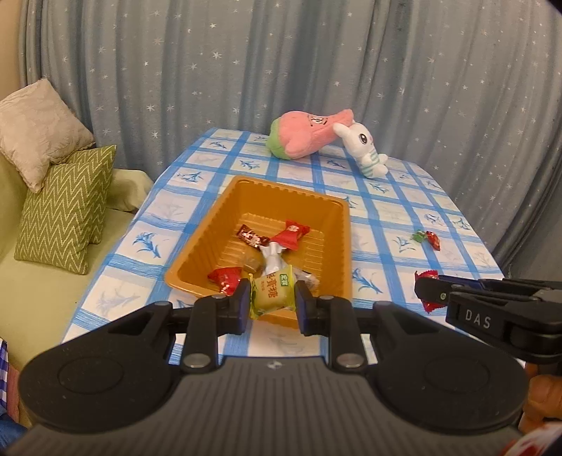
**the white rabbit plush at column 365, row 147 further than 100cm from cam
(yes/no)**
no

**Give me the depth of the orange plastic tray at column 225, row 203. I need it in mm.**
roughly 416mm

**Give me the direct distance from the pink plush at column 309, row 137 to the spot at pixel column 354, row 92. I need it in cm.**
roughly 30.1cm

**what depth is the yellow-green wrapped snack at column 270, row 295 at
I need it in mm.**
roughly 142mm

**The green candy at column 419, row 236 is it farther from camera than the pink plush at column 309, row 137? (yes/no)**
no

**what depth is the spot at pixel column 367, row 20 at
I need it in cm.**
roughly 60.7cm

